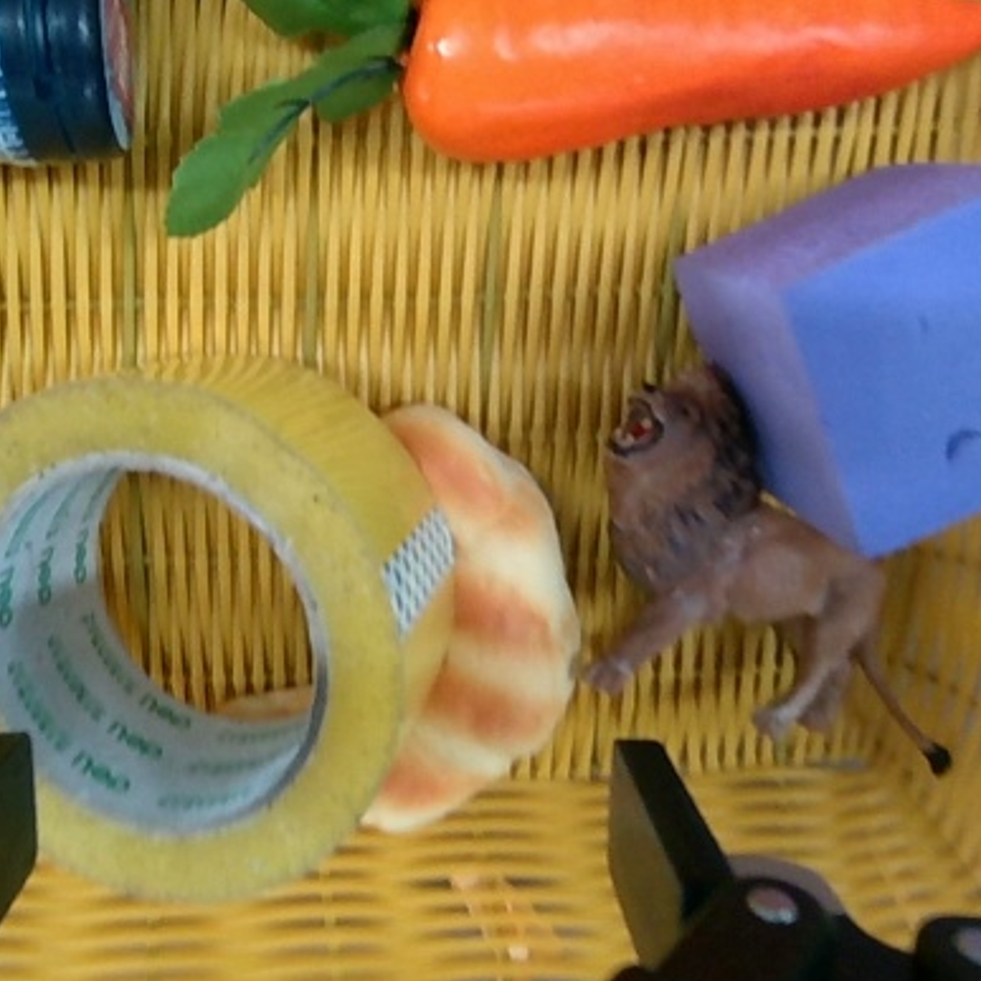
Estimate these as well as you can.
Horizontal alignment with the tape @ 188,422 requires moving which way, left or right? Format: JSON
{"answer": "left"}
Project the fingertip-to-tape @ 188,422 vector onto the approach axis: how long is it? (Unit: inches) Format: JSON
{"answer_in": 1.2}
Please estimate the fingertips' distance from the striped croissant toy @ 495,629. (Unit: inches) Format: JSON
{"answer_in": 3.0}
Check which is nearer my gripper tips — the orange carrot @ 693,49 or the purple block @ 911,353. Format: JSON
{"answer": "purple block"}
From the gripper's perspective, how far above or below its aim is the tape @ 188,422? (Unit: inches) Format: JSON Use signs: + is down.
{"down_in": -2.1}
